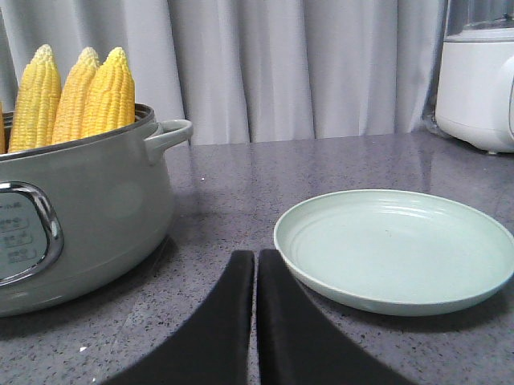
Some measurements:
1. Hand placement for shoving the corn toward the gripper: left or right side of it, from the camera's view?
left
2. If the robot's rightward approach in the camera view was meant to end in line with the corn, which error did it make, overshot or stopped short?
overshot
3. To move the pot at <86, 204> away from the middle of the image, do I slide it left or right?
left
